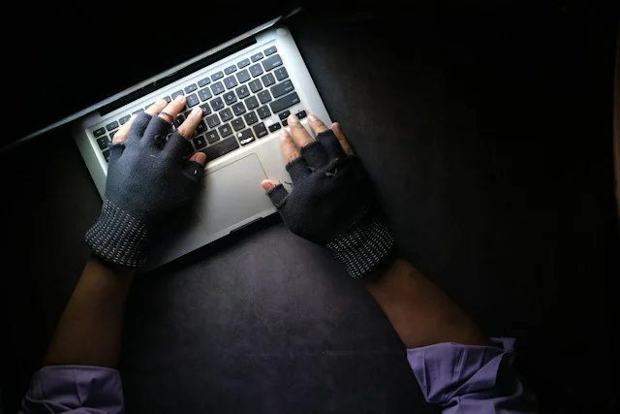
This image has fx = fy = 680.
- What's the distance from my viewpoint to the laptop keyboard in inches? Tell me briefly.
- Roughly 34.8 inches from the viewpoint.
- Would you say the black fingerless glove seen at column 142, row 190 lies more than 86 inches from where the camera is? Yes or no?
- no
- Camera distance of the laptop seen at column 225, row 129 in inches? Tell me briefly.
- Roughly 35.0 inches from the viewpoint.
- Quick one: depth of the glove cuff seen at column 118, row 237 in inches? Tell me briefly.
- About 34.8 inches.
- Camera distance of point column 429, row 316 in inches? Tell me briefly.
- Around 35.6 inches.
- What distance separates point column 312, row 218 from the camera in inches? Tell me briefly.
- About 35.0 inches.
